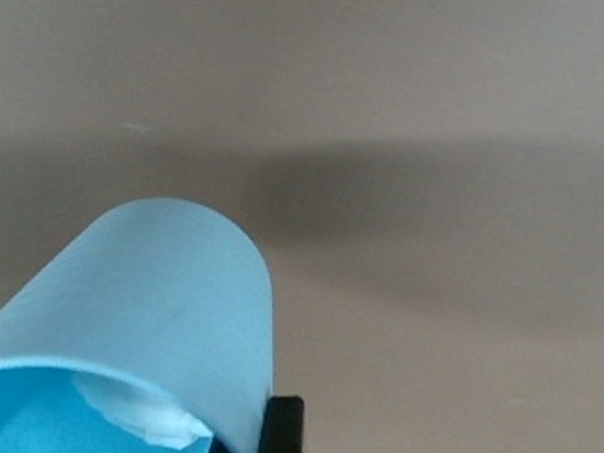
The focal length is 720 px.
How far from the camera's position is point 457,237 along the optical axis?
0.242 m

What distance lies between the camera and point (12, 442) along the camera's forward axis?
0.178m

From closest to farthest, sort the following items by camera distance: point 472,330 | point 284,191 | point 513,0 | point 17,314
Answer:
point 17,314
point 513,0
point 284,191
point 472,330

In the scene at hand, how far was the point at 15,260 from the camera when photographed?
27.1cm

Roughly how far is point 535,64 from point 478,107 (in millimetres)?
21

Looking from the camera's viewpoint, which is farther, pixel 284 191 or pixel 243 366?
pixel 284 191

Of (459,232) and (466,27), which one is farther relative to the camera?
(459,232)

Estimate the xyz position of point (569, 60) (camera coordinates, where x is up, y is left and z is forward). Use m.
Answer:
(0.049, -0.078, 0.206)

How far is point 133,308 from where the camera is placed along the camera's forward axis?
0.143 meters

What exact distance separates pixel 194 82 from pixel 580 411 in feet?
0.616

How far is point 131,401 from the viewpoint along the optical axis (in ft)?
0.661

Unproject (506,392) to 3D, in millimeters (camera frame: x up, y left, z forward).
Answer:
(-62, -77, 276)

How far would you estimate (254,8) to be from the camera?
21.0 centimetres

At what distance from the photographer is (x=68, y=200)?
254 millimetres

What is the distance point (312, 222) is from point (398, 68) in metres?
0.062

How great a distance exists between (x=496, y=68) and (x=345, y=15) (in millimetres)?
47

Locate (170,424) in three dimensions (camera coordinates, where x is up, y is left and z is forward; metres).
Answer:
(-0.054, 0.036, 0.204)

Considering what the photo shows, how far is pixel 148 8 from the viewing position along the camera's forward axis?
213 millimetres

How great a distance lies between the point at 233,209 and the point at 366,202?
1.78 inches

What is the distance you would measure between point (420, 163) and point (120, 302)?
0.118 m

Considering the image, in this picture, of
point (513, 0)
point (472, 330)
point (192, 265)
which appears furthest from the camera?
point (472, 330)

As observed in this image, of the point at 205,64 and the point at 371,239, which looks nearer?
the point at 205,64

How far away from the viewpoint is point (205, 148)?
23.6cm
